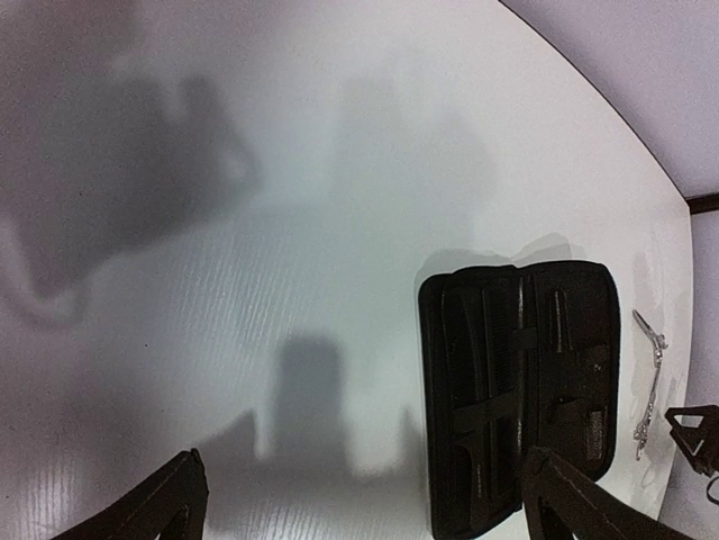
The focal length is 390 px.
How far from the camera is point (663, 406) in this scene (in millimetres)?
467

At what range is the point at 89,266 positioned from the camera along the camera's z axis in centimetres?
17.7

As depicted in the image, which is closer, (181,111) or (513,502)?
(181,111)

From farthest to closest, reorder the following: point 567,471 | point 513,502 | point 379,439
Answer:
point 513,502, point 379,439, point 567,471

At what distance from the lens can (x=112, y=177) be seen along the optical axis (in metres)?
0.19

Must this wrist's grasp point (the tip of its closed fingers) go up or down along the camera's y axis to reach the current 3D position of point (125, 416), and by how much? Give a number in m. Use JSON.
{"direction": "down", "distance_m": 0.026}

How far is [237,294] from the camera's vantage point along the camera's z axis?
213 millimetres

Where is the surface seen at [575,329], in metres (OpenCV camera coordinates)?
(0.205, 0.052, 0.308)

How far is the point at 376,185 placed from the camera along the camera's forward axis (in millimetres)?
259

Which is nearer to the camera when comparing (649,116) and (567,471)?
(567,471)

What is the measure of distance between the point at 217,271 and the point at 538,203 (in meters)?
0.29

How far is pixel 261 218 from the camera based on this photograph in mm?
223

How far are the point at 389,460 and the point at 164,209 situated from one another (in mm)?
216

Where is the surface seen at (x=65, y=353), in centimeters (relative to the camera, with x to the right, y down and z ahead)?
(-15.5, 4.5, 16.7)

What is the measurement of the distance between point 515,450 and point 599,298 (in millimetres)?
160

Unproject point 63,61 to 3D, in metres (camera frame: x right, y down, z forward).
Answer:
(-0.182, -0.133, 0.171)

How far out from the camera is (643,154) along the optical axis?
0.50 m

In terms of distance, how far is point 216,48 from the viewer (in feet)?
0.71

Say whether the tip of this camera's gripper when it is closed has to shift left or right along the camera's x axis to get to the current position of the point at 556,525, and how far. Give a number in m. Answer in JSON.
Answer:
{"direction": "right", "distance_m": 0.050}

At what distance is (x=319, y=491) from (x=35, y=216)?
0.24 m

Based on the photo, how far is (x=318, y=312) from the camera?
233mm

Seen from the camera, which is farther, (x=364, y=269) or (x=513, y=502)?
(x=513, y=502)

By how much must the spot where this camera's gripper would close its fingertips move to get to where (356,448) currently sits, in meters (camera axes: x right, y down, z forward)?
(0.002, 0.062, 0.143)

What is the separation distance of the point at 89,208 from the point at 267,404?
153 millimetres

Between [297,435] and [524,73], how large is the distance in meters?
0.41

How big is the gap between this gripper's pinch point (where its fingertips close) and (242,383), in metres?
0.13

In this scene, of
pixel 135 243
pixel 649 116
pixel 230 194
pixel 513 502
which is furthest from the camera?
pixel 649 116
